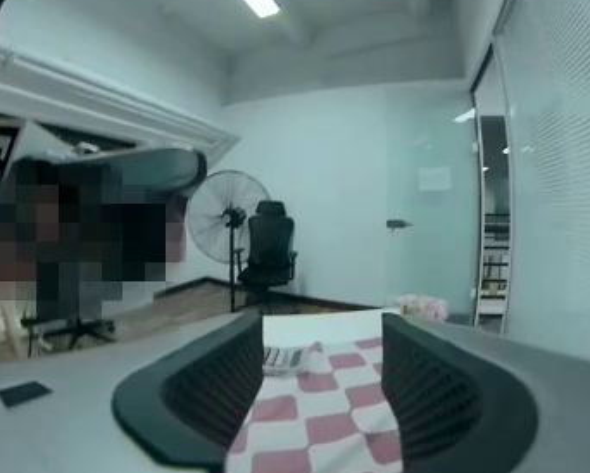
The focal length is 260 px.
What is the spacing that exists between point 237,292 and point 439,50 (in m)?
3.655

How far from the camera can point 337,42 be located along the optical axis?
2497 millimetres

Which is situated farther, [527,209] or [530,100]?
[527,209]

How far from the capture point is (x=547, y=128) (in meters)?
0.779

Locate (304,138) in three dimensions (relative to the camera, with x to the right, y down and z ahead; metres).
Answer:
(0.097, -1.092, 2.763)

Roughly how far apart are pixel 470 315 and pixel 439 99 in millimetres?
2147

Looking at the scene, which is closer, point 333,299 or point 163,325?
point 163,325

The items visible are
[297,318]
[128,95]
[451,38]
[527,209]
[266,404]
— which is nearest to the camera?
[266,404]

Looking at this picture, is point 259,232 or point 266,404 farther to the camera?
point 259,232

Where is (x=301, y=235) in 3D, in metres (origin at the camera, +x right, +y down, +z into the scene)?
(0.066, -0.008, 2.889)

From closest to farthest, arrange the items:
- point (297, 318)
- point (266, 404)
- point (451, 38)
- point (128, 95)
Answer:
point (266, 404) < point (297, 318) < point (128, 95) < point (451, 38)

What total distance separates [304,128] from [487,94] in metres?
1.940

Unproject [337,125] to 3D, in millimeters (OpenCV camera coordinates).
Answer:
(447, -1191, 2576)

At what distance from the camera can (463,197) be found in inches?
82.28

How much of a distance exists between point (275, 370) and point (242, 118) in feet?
10.590

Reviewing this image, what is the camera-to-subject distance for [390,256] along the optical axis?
2.453 meters

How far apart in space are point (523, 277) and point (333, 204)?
1.852 metres

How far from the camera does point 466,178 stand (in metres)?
2.055

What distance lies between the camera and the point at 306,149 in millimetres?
2763

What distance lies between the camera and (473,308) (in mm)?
2158

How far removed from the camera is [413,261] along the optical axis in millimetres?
2360

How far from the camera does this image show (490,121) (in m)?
1.900

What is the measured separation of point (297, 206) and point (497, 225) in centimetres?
206.7
